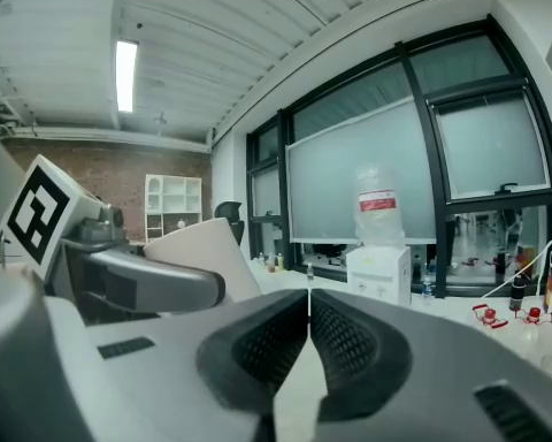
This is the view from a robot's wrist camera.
greater camera distance (the dispenser seen at (382, 269), the surface at (442, 246)) - the surface at (442, 246)
greater camera distance (the surface at (369, 78), the surface at (242, 82)) - the surface at (242, 82)
greater camera distance (the surface at (283, 264), the surface at (163, 281)) - the surface at (283, 264)
the surface at (265, 132) camera depth - 2.66 metres
depth at the surface at (247, 138) - 2.86 metres
